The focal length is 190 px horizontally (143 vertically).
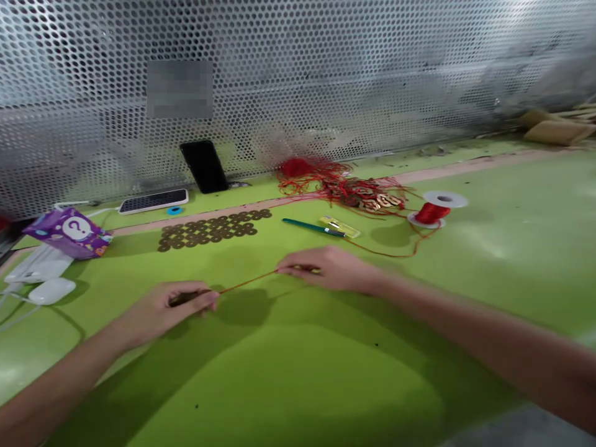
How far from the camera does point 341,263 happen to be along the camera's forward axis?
0.730 ft

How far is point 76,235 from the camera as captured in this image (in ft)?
0.91

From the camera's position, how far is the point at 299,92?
2.184 ft

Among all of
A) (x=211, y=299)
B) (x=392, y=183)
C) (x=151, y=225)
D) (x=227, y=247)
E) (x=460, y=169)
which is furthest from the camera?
(x=460, y=169)

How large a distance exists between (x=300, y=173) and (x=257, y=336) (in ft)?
1.69

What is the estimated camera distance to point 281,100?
63.2cm

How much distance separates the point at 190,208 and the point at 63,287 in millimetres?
279

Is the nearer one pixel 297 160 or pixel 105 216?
pixel 105 216

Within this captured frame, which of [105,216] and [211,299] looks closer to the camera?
[211,299]

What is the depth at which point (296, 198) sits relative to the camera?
1.583 feet

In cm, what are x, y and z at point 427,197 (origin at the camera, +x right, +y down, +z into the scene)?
(21.5, -6.0, 37.3)

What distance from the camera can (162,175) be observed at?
0.49 m

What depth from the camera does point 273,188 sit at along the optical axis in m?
0.52

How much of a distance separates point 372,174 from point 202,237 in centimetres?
50.7

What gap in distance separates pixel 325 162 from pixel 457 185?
0.34 meters

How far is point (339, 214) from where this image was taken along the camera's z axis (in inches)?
16.44

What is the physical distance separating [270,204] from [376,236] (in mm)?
237

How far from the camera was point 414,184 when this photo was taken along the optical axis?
0.54 m

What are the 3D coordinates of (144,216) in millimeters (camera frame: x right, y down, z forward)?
(-366, -23, 411)

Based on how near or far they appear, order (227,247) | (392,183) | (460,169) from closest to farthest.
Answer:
(227,247)
(392,183)
(460,169)

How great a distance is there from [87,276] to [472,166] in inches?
37.48

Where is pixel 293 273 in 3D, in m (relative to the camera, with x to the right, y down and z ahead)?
(-0.008, 0.082, 0.242)

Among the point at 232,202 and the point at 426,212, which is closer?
the point at 426,212
